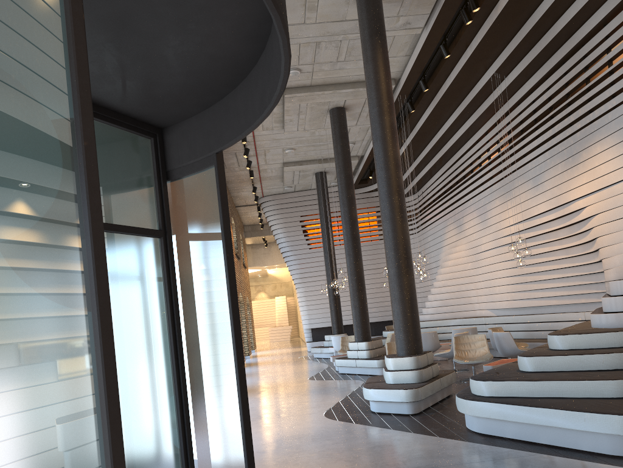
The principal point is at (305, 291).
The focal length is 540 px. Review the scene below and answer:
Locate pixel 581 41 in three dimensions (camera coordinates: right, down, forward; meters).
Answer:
(4.35, -3.94, 8.45)

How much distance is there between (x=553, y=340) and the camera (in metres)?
5.99

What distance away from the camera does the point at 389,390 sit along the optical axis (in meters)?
7.01

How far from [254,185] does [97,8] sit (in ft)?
55.6

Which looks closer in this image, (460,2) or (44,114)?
(44,114)

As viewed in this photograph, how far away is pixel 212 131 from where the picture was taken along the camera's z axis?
3219 mm

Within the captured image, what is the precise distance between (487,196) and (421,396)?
7.43 m

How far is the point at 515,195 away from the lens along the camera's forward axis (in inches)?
444

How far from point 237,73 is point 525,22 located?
25.5ft

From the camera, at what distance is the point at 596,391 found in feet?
16.1

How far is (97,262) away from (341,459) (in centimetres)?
462

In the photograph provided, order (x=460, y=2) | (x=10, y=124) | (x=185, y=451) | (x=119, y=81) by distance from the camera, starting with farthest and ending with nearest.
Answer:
(x=460, y=2)
(x=185, y=451)
(x=119, y=81)
(x=10, y=124)

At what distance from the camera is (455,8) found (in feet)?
27.6

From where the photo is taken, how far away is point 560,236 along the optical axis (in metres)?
10.1

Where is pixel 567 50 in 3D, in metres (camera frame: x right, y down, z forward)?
(4.28, -3.93, 8.76)

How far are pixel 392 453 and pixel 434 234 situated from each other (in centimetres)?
1291

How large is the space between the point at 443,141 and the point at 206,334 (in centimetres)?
1237

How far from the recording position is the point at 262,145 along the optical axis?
48.1 ft

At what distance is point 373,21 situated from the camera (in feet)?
25.2

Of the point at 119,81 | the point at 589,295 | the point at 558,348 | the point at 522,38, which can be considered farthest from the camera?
the point at 589,295

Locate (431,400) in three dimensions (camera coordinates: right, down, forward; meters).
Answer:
(1.72, 1.47, 7.33)

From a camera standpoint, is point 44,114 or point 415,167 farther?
point 415,167
